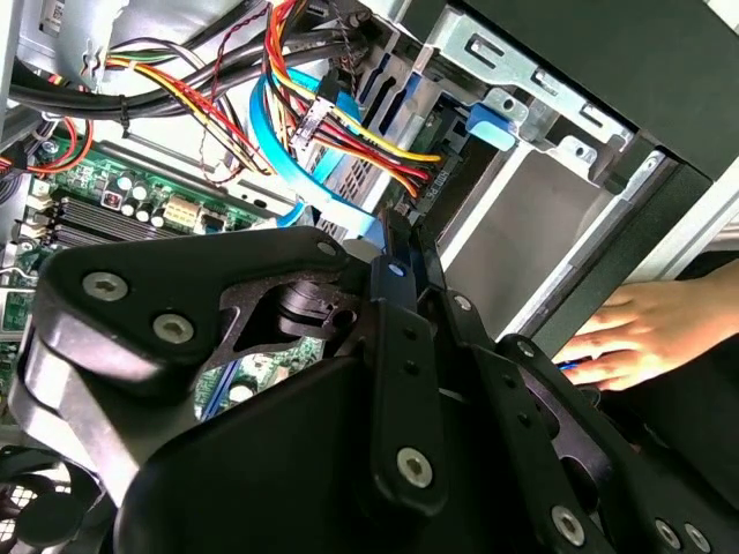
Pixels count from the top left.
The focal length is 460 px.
(1) Give me the direct distance from the spot at (375,341) to the spot at (45,421). Measure in cm. Round it. Say it as you would aloud.
Solution: six centimetres
(2) Depth-wise, which is further back, the spot at (45,421) or the spot at (77,173)?
Solution: the spot at (77,173)
(3) The spot at (522,132) — depth (cm)? Round it. Say it as you would aloud.
Solution: sixteen centimetres
(4) The spot at (375,341) — depth (cm)? Round it. Say it as you would aloud.
Solution: nine centimetres
(5) Find the distance between the spot at (77,173) and the spot at (161,169). Measure in cm. Round it. Say it as you would aloud.
Solution: five centimetres
(6) Check if the spot at (110,58) is closer to camera than the spot at (149,352). Return a boolean.
Solution: false
(7) Estimate depth: the spot at (161,169). Measure in cm. Round it. Say it as you would aloud.
Solution: twenty-nine centimetres
